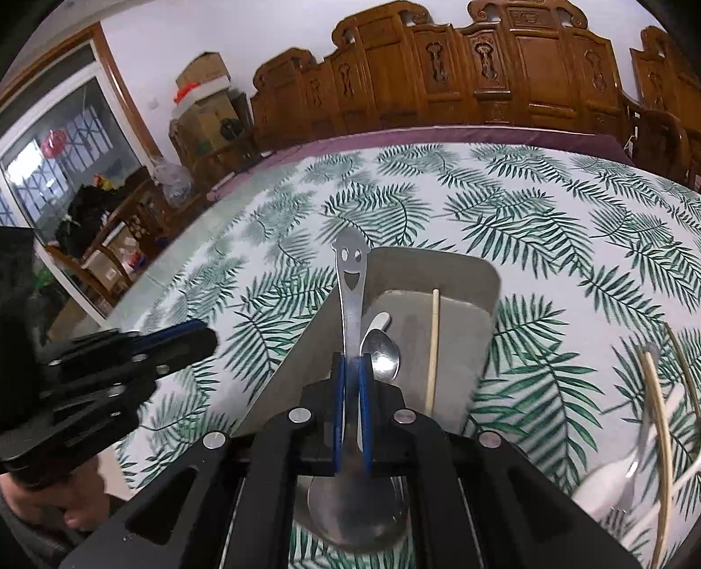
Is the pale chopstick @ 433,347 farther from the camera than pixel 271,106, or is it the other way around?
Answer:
pixel 271,106
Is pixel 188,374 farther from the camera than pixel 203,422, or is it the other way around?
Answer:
pixel 188,374
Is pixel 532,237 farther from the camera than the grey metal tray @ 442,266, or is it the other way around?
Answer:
pixel 532,237
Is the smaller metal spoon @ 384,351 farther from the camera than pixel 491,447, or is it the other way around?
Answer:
smaller metal spoon @ 384,351
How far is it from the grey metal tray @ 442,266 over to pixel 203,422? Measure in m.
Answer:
0.273
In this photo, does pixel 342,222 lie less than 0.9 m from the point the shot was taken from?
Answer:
yes
